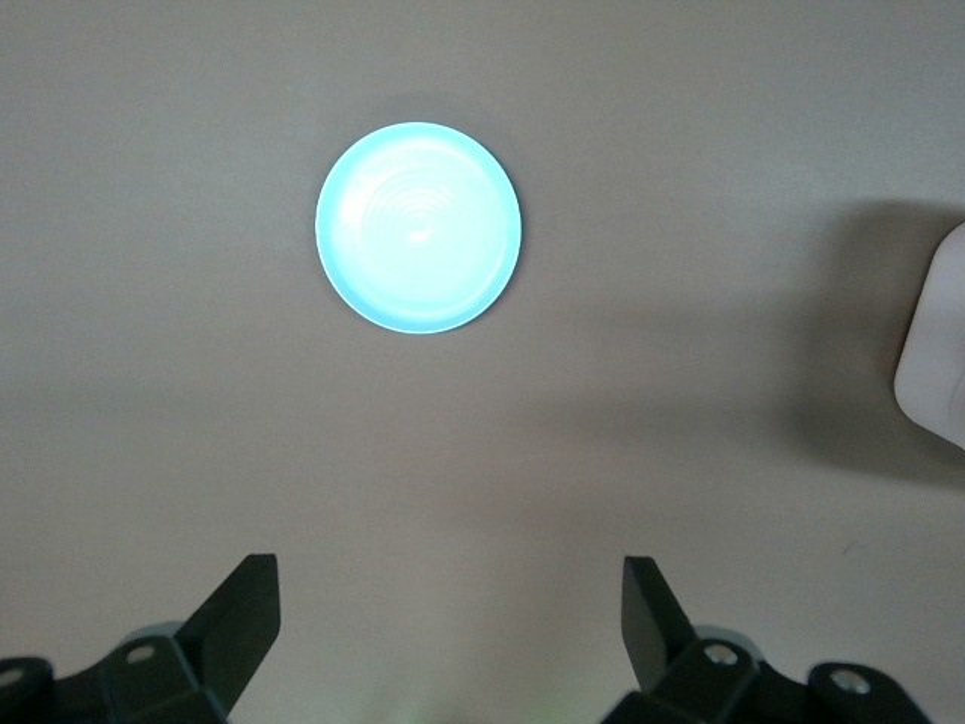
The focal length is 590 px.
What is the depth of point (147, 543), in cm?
63.0
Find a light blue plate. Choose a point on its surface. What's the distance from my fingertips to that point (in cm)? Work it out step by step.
Where the fingertips would meet: at (450, 589), depth ≈ 16.4 cm
Light blue plate: at (416, 222), depth ≈ 53.9 cm
Ahead = object depth - fingertip depth = 53.9 - 16.4 = 37.5 cm
Right of the fingertips ≈ -5.5 cm
Down from the fingertips ≈ -19.7 cm
Total distance = √(ahead² + right² + down²) = √(37.5² + (-5.5)² + (-19.7)²) = 42.7 cm
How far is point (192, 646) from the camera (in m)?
0.113
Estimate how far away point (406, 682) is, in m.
0.650
